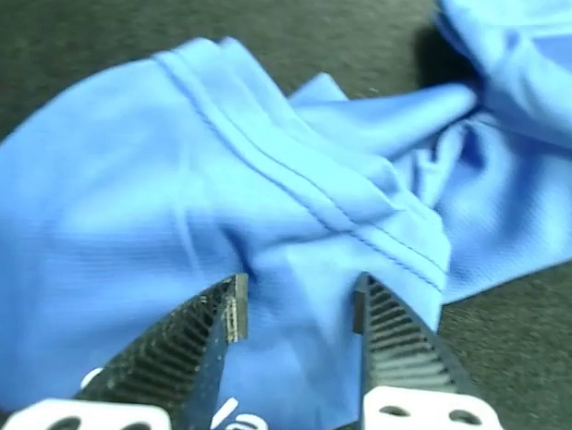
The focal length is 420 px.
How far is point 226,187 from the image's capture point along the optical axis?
0.477 feet

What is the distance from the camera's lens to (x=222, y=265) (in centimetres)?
14.3

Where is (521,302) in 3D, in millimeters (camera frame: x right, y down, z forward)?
(92, 34, 164)

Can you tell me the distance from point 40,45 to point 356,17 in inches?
5.56

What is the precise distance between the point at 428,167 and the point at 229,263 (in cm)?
7.7

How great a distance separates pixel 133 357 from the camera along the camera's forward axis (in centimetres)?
9.0

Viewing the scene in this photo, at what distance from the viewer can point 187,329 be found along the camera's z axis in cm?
10.2

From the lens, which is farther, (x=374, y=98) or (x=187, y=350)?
(x=374, y=98)

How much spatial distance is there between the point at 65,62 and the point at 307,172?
0.128 metres

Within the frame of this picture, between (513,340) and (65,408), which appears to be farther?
(513,340)

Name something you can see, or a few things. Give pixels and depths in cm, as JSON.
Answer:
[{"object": "crumpled blue shirt", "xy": [224, 200], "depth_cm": 14.5}]

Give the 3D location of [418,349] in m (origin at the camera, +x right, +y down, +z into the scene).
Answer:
(0.030, 0.030, 0.094)

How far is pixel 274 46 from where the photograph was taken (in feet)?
0.552

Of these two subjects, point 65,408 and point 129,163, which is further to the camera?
point 129,163

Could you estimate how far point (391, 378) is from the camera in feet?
0.280

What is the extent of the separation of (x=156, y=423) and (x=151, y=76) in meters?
0.126

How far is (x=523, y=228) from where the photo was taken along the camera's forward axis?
14.1cm

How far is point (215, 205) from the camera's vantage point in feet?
0.475
